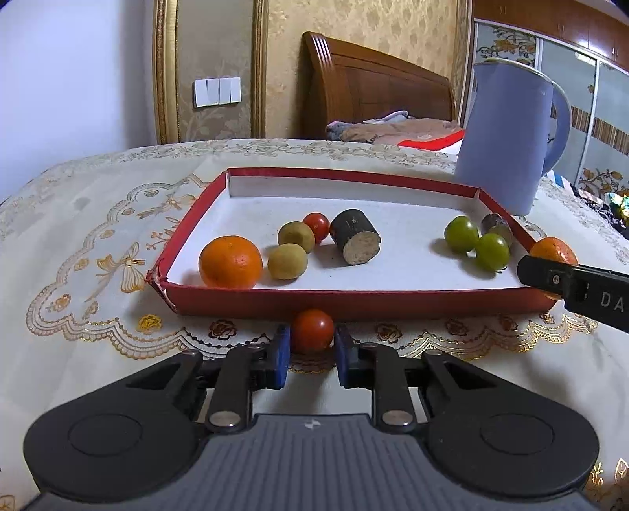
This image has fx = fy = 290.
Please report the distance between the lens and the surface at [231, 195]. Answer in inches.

12.8 inches

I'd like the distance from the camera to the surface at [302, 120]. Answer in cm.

118.3 centimetres

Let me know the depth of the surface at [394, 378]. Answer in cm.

7.9 centimetres

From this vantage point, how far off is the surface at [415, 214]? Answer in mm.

320 millimetres

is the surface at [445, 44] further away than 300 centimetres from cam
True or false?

False

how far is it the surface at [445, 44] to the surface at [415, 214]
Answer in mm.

2644 millimetres

